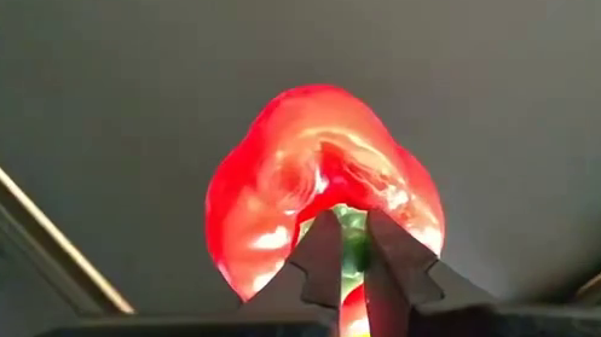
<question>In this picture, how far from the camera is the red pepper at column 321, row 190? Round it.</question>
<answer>4 inches.</answer>
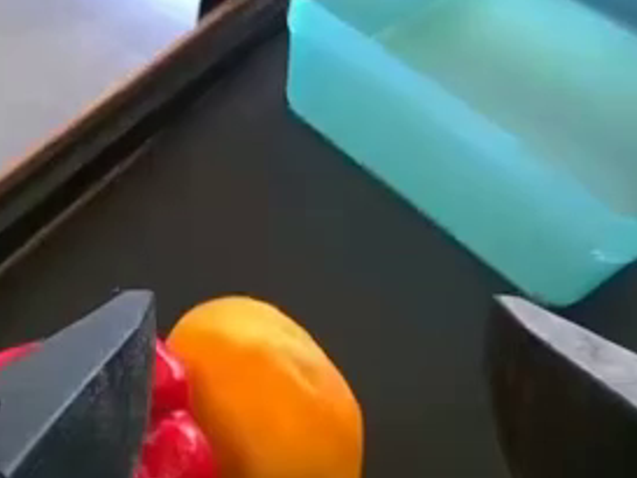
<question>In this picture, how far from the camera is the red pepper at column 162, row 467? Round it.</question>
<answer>7 inches.</answer>
